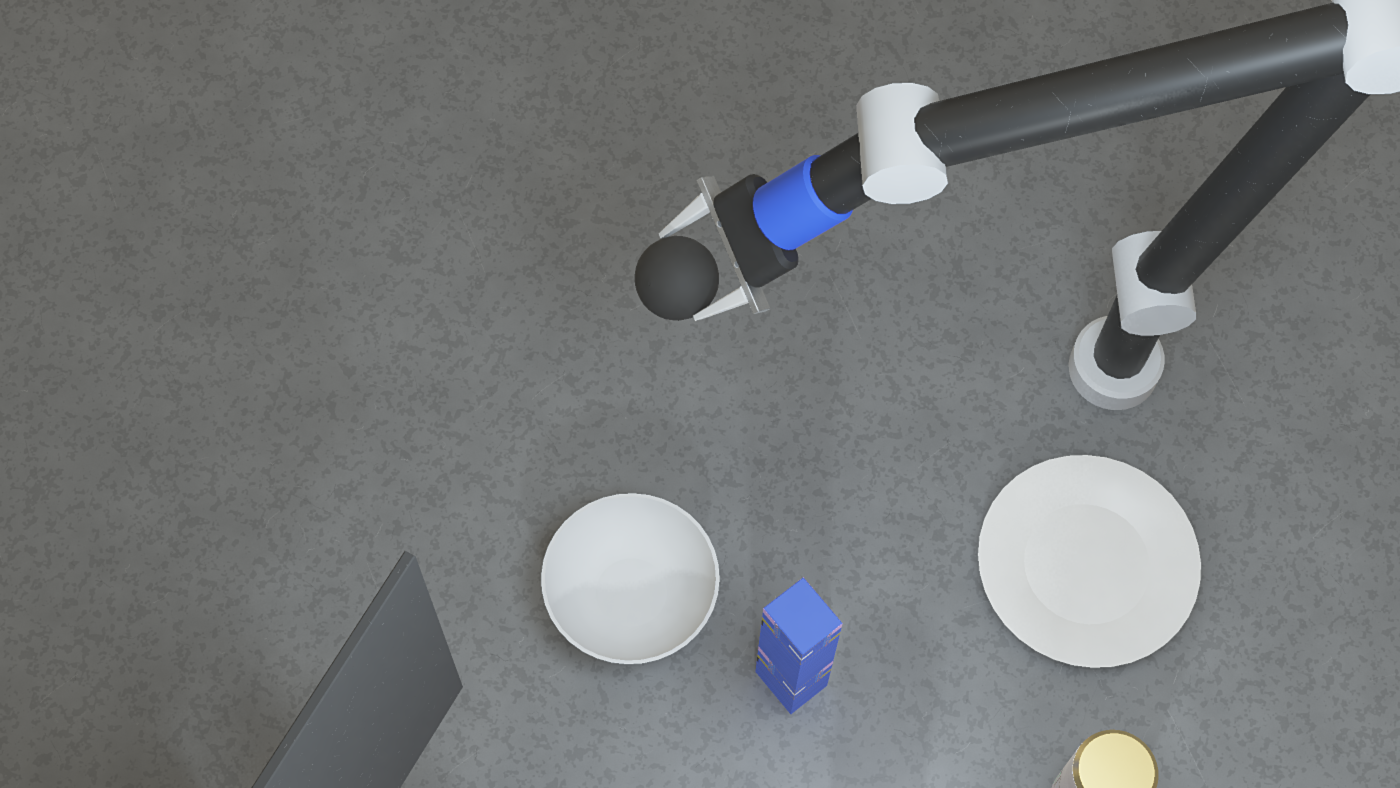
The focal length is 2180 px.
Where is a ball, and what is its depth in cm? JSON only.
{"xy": [676, 278], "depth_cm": 168.3}
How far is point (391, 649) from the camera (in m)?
1.439
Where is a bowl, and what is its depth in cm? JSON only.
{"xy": [630, 578], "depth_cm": 185.3}
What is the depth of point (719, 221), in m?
1.669
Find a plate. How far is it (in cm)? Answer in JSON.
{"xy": [1089, 561], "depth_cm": 186.2}
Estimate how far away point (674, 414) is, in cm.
191.4
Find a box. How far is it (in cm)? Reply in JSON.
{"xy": [797, 645], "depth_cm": 164.3}
